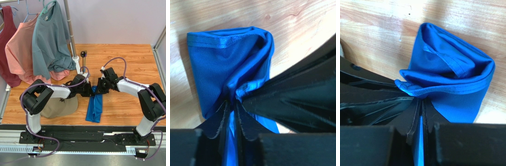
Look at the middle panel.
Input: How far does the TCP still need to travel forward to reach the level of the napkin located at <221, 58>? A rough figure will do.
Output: Approximately 21 millimetres.
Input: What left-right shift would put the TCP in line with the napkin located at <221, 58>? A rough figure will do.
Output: About 9 millimetres left.
